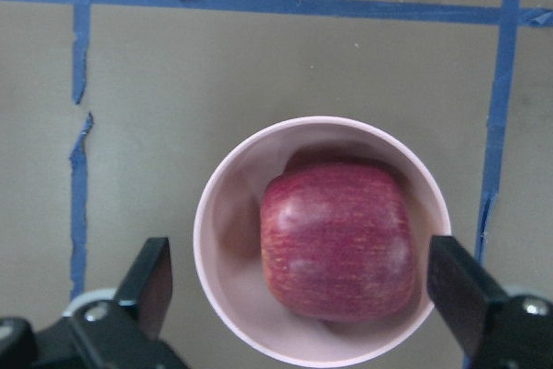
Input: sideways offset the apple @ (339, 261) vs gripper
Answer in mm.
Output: Right by 20 millimetres
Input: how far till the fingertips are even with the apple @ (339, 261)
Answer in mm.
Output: ~25 millimetres
